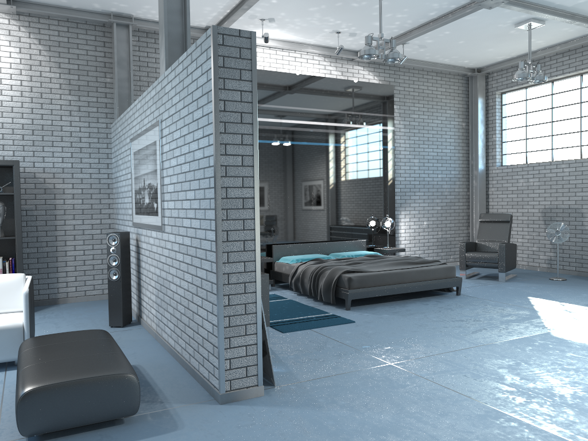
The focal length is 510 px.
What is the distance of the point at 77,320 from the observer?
19.7 feet

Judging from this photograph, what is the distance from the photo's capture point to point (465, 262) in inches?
339

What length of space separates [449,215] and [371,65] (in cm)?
339

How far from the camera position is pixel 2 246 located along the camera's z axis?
6.51 metres

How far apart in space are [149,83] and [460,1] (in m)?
4.52

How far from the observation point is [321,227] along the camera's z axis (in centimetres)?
880

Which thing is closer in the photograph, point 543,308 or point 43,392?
point 43,392

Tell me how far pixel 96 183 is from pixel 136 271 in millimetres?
1969

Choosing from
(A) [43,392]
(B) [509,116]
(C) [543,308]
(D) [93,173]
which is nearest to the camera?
(A) [43,392]

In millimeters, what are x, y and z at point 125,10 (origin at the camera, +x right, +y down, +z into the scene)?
(-2298, -2862, 6945)

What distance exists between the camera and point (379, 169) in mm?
9339

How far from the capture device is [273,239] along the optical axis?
27.5ft

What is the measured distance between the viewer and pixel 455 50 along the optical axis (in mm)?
9063

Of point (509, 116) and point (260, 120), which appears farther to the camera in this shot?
point (509, 116)

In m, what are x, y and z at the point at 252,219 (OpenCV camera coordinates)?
(-0.28, -0.01, 3.48)

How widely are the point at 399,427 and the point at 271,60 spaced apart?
6.76 m

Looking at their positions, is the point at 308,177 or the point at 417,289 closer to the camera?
the point at 417,289

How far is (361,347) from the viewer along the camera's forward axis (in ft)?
15.3

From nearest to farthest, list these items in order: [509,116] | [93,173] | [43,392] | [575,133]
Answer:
[43,392] → [93,173] → [575,133] → [509,116]

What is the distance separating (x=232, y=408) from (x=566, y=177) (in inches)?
311

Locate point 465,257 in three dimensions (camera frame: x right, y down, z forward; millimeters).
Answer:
(2902, 627, 8620)

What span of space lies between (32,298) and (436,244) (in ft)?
25.0

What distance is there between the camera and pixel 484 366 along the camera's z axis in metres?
4.07
